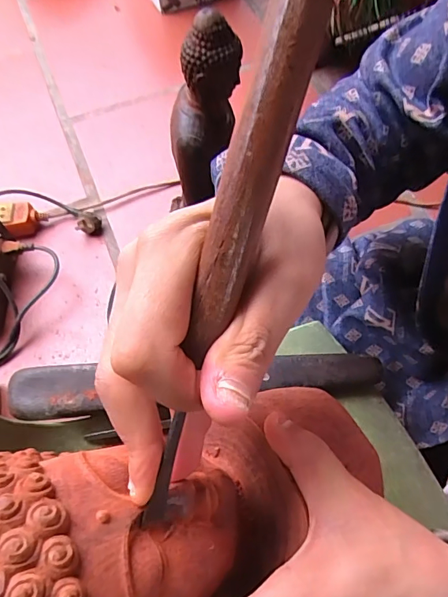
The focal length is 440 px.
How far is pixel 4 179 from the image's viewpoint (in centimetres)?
86.4

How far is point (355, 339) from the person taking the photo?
1.250 ft

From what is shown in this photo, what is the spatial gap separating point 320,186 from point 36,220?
0.69 meters

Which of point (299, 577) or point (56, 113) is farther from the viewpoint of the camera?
point (56, 113)

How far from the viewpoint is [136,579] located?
5.77 inches

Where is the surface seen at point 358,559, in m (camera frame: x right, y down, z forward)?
(0.056, 0.108, 0.170)

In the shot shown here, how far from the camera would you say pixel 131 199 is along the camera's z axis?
2.636ft

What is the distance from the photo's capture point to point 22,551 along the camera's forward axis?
0.431 feet

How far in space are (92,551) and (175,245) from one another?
0.11 meters

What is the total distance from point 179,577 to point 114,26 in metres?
1.17

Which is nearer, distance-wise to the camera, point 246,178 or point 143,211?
point 246,178

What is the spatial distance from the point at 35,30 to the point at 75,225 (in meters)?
0.54

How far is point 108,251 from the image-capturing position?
744 millimetres

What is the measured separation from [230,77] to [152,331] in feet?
1.23

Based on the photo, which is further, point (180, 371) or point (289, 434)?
point (289, 434)

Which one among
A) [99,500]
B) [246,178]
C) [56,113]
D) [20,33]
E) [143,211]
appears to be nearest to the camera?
[246,178]

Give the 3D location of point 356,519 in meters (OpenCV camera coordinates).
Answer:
(0.058, 0.096, 0.180)

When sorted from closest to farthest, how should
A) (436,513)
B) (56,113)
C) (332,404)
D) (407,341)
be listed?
(332,404)
(436,513)
(407,341)
(56,113)

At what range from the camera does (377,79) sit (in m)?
0.29

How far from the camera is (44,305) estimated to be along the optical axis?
0.71 metres

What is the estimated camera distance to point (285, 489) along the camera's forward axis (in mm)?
197

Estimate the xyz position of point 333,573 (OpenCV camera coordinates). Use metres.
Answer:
(0.045, 0.112, 0.167)

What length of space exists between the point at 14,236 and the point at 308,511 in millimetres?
710
